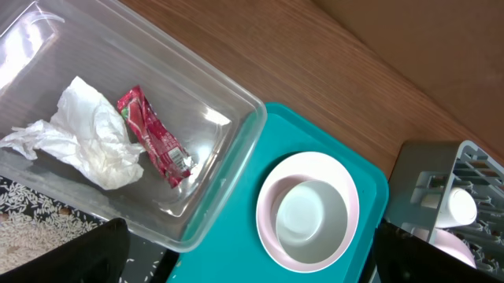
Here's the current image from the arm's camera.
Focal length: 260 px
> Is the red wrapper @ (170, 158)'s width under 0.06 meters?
yes
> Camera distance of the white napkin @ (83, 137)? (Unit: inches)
approx. 11 inches
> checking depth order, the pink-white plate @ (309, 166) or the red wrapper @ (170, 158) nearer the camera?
the red wrapper
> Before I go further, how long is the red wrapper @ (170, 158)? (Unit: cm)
approx. 13 centimeters
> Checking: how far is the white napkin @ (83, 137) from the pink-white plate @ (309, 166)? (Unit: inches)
approx. 12 inches
